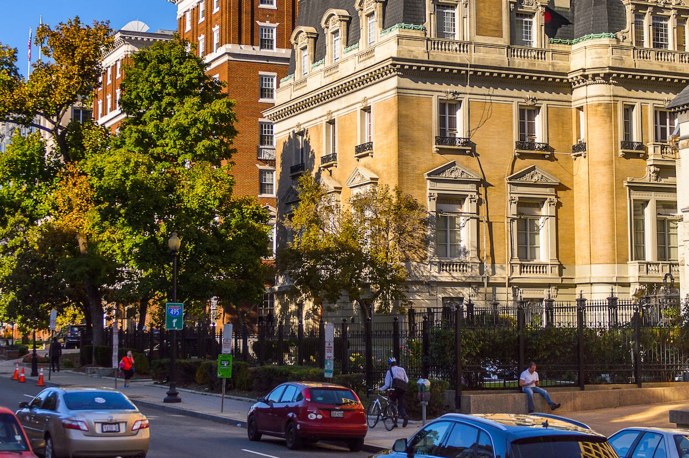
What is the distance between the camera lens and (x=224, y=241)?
50623mm

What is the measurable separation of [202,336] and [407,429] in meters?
24.0

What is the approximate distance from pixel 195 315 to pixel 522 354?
27122mm

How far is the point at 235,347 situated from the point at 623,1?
25.7 m

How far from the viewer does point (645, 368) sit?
114ft

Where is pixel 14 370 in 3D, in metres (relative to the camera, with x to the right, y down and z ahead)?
(-19.24, 8.22, 62.92)

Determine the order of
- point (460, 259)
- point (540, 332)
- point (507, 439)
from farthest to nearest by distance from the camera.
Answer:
point (460, 259)
point (540, 332)
point (507, 439)

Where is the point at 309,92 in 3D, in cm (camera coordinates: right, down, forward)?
(-189, -743, 5809)

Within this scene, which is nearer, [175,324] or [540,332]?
[540,332]

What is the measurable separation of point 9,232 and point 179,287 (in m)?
14.5

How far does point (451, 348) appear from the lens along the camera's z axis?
1238 inches

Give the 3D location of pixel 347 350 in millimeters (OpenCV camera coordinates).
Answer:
(86, 3945, 35118)

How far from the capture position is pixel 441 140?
5138 cm

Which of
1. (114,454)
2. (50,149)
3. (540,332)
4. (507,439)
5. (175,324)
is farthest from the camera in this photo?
(50,149)

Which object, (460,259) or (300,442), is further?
(460,259)

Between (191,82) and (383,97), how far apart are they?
1025 cm

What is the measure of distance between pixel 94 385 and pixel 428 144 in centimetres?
1897

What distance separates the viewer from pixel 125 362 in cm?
4696

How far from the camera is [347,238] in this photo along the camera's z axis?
4680 centimetres

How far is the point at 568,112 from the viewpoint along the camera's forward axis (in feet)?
179

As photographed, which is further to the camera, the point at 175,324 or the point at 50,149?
the point at 50,149

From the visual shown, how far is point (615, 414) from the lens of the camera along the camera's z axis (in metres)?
31.0

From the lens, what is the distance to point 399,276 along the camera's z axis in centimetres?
4700
